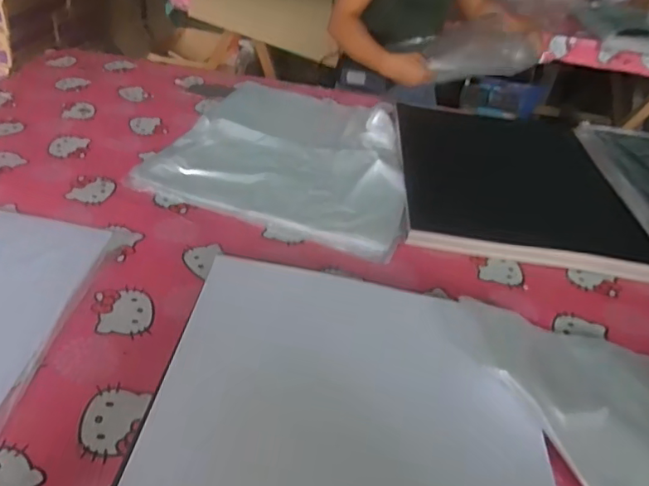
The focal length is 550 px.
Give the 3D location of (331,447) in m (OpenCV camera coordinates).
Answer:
(0.006, 0.225, 0.608)

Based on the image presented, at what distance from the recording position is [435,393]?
1.993 ft

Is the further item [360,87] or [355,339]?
[360,87]

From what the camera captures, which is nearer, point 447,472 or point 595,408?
point 447,472

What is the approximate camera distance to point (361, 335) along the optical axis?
2.190ft

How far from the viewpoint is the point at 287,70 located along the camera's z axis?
110.36 inches

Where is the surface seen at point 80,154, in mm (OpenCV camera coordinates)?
(-439, -161, 951)

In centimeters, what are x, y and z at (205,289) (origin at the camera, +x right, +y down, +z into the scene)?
(-14.9, 5.8, 67.6)

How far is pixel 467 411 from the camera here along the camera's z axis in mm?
587

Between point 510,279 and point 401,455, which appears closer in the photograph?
point 401,455

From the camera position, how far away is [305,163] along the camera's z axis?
105.4 centimetres

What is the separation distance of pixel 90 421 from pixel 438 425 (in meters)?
0.356

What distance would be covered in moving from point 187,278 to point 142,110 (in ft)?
1.883

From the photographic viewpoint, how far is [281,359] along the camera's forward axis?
2.124 feet

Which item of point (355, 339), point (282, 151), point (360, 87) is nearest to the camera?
point (355, 339)

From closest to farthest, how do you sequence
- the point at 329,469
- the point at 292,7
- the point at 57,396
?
the point at 57,396 → the point at 329,469 → the point at 292,7

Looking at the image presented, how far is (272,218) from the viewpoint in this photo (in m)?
0.882

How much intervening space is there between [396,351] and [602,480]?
0.228 metres

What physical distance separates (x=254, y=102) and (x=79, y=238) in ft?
1.927

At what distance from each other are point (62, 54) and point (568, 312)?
129.7 cm

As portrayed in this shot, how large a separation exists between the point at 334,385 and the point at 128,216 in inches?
16.58

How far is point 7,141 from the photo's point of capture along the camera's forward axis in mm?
951

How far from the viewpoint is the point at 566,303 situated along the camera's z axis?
815 millimetres
